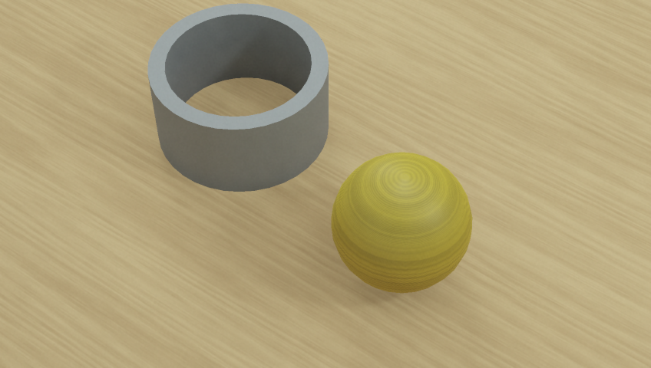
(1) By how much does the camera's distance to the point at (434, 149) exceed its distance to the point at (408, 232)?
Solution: Roughly 4.2 in.
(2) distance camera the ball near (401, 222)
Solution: Roughly 19.7 in.
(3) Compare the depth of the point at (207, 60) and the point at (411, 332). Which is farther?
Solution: The point at (207, 60).
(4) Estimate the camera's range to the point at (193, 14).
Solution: Roughly 23.9 in.
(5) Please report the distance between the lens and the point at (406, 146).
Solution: Roughly 24.0 in.
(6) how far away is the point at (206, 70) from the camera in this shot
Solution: Roughly 24.8 in.
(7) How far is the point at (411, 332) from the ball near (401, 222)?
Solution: Roughly 2.5 in.
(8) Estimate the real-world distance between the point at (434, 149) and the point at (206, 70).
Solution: Roughly 5.3 in.
